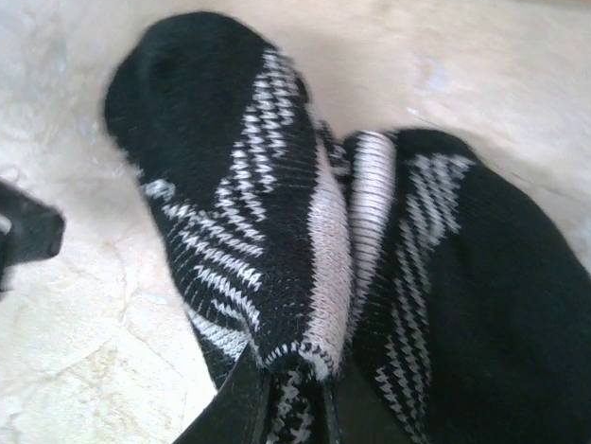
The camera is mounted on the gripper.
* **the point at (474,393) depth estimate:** 0.080 metres
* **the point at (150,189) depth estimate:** 0.090 metres
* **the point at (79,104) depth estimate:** 0.208 metres
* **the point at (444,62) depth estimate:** 0.121 metres
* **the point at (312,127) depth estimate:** 0.089 metres
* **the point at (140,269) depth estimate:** 0.159 metres
